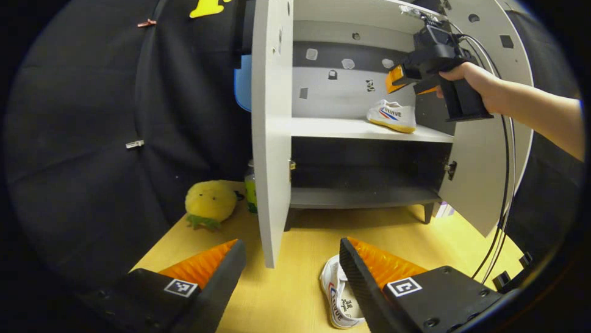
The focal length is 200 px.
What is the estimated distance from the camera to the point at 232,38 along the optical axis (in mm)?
628

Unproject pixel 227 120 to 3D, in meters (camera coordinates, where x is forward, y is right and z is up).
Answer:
(0.777, -0.293, 0.219)

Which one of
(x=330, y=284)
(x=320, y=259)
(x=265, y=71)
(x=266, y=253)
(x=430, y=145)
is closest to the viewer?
(x=265, y=71)

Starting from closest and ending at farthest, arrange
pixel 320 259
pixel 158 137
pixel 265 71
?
pixel 265 71
pixel 320 259
pixel 158 137

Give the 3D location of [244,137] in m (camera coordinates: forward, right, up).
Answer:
(0.812, -0.219, 0.138)

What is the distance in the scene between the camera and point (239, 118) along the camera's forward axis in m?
0.774

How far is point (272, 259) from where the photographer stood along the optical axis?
0.258 m

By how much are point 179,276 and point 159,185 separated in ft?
3.228

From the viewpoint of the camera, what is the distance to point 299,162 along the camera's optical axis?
0.736 meters

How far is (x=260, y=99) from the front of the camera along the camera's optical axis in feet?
0.557

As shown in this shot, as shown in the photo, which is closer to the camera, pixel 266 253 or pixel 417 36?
pixel 266 253

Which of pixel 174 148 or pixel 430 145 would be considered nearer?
pixel 430 145

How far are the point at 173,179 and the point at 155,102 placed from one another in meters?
0.449

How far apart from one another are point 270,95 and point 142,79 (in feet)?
2.945

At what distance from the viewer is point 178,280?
78mm

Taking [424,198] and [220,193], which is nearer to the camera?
[424,198]

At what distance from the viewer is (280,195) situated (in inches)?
12.46

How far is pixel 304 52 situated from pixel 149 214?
1.116 metres

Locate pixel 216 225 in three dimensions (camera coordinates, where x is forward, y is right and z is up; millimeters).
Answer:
(520, -231, -203)

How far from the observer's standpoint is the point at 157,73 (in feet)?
2.138

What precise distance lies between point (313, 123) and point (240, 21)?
0.631m

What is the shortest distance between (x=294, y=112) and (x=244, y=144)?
0.285 metres

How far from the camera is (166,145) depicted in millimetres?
788
